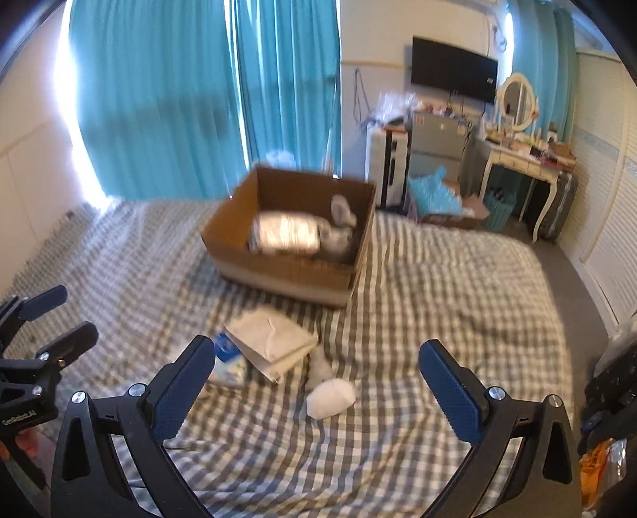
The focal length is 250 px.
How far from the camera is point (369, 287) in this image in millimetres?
380

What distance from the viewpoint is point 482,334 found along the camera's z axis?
29.0cm

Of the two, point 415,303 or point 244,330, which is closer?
point 244,330

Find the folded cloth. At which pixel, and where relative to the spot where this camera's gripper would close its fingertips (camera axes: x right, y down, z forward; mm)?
(271, 339), offset (-60, 51, 161)

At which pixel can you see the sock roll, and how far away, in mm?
(331,399), 232 mm

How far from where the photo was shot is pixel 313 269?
0.946 ft

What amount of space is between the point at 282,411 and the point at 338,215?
294 mm

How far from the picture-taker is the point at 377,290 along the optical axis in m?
0.374

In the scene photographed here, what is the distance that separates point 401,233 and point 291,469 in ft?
1.427

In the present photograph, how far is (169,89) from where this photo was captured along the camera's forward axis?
3.259ft

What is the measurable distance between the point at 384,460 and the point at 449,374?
0.662 ft

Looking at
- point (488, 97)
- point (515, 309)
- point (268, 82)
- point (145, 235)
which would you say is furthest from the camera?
point (268, 82)

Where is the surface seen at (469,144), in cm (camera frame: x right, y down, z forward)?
(116.2, -95.1, 145.6)

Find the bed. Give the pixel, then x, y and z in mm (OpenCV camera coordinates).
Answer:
[458, 279], at (221, 18, 344)

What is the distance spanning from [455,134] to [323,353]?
169.6 cm

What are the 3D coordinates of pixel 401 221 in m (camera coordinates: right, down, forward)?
(0.172, -0.097, 0.489)

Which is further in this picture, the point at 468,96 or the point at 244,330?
the point at 468,96

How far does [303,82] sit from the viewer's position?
160.7 centimetres

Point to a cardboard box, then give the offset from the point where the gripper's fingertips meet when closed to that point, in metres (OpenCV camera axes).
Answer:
(287, 275), offset (-0.041, -0.027, 0.181)

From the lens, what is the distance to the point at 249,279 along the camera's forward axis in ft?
1.155

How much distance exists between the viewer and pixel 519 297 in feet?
0.955

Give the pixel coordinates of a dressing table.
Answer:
[518,159]
